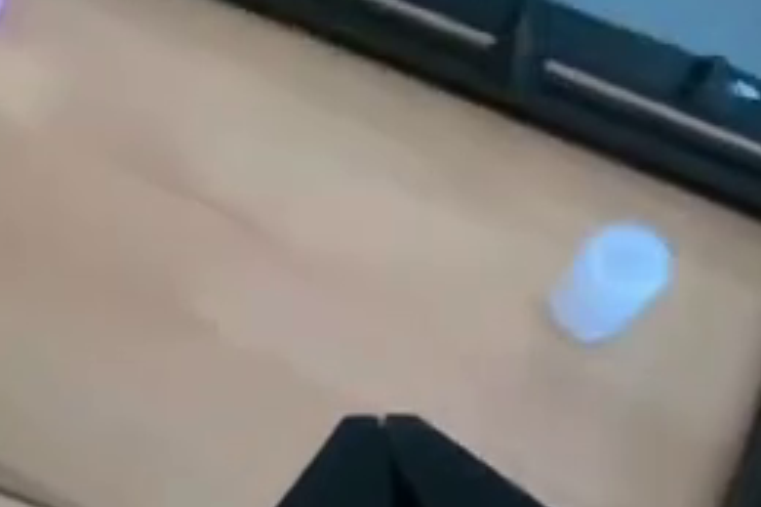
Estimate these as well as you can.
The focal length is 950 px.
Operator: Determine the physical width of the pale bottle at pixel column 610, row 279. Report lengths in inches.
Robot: 1.3 inches
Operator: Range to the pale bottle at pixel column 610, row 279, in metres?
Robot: 0.358 metres
